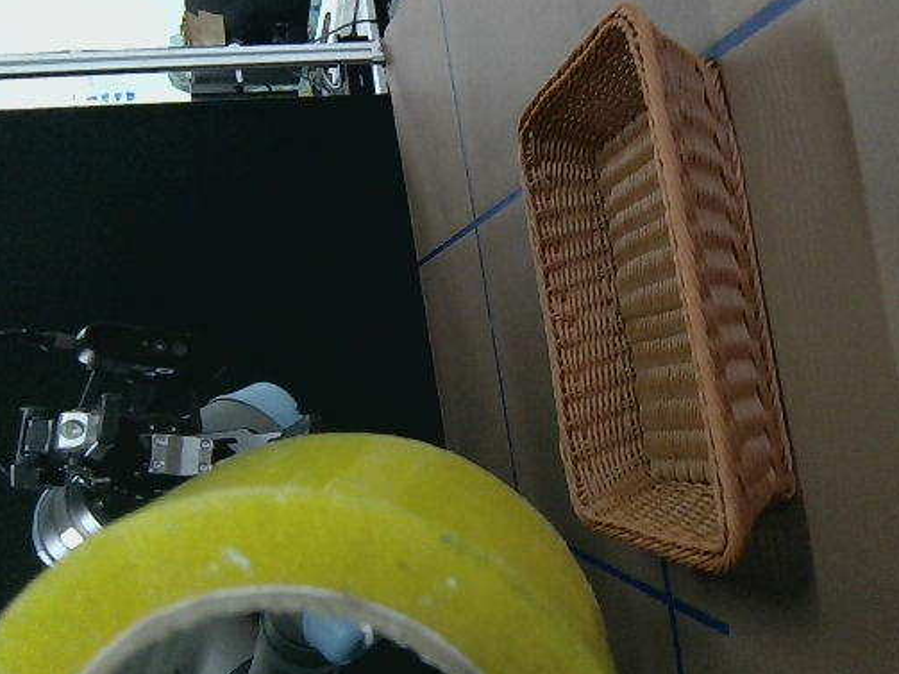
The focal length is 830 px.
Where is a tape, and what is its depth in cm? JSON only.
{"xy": [390, 533], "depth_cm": 10.7}
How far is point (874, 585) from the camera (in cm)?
45.5
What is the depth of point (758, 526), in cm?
55.7
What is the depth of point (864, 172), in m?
0.42
